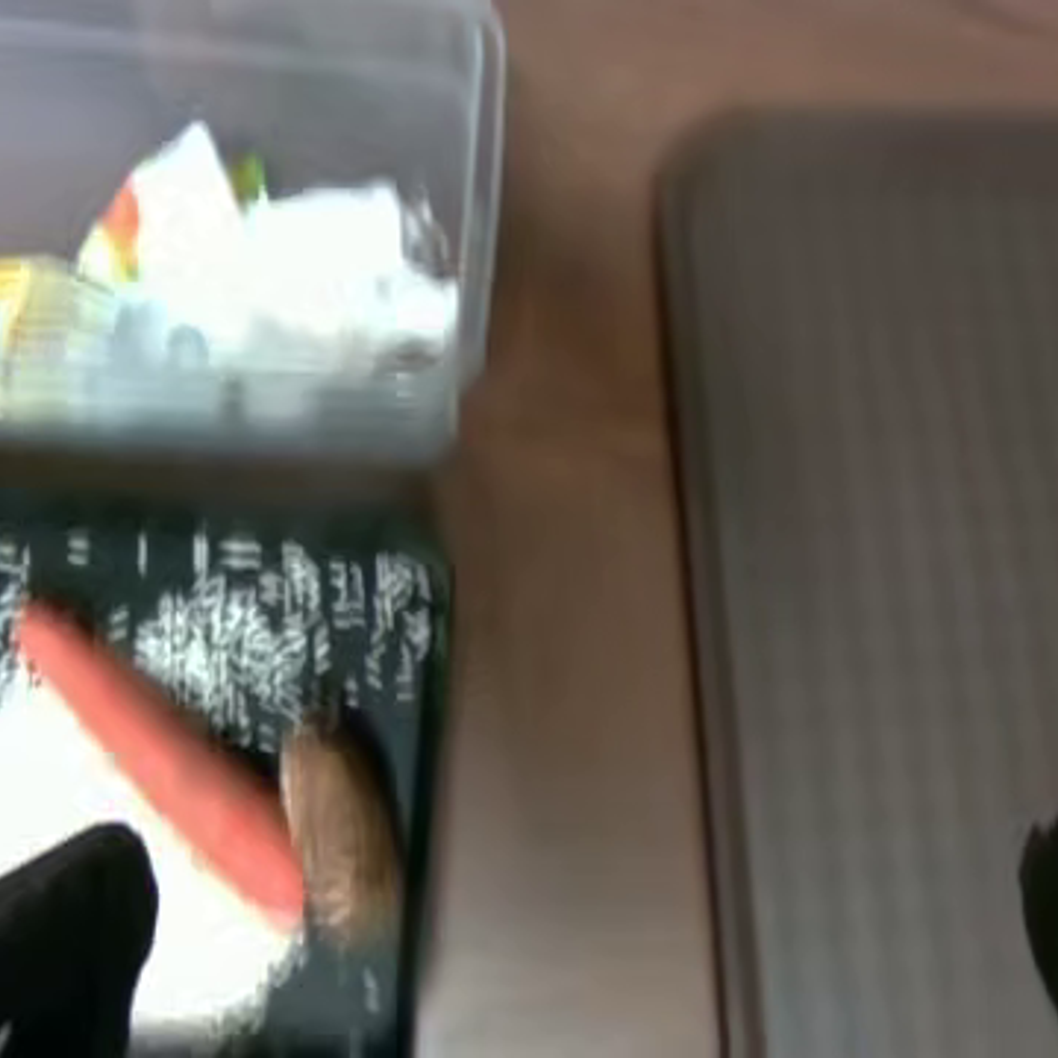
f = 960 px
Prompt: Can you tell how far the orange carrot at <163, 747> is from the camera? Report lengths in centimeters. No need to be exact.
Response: Around 30cm

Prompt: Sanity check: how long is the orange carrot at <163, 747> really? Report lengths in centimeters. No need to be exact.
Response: Around 12cm

